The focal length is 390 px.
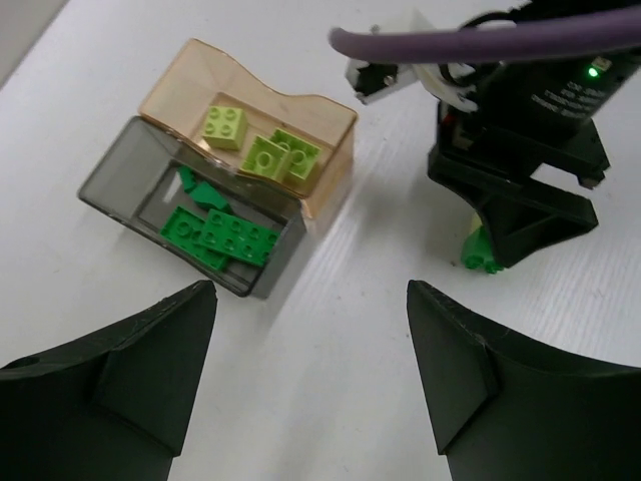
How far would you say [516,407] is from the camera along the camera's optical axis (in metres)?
0.065

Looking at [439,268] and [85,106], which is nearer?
[439,268]

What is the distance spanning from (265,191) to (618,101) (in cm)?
32.0

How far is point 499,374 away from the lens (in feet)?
0.235

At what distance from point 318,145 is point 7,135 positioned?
0.319 meters

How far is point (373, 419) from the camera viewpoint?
299 mm

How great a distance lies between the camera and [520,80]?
179 mm

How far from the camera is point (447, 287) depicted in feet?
1.044

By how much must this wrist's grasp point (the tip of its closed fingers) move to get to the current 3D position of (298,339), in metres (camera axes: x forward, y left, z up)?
(0.170, 0.014, -0.059)

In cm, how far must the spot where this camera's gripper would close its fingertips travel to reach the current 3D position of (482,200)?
13.1

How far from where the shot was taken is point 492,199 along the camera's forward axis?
0.747 ft

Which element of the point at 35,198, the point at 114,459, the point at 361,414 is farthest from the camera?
the point at 35,198

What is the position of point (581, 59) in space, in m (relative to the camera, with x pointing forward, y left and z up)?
(0.165, -0.110, 0.080)

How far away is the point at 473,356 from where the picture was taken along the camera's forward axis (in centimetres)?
8.3

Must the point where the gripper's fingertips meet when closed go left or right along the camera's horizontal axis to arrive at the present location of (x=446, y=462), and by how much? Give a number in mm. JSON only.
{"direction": "right", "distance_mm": 38}

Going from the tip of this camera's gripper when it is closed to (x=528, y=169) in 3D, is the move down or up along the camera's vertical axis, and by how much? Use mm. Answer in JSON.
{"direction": "up", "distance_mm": 58}

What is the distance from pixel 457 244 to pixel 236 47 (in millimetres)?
290

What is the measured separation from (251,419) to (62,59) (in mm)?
412

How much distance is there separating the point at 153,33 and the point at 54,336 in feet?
1.033

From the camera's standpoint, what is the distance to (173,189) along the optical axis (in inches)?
14.18

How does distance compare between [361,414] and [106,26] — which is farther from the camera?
[106,26]

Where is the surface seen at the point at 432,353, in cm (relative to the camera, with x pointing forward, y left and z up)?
(11.5, -3.2, -3.1)

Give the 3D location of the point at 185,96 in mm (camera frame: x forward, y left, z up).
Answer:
(346, 122, 133)

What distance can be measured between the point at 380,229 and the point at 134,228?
0.197 metres

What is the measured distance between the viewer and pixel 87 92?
0.397 metres

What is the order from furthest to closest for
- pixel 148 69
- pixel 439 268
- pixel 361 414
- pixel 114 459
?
pixel 148 69, pixel 439 268, pixel 361 414, pixel 114 459

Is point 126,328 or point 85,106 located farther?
point 85,106
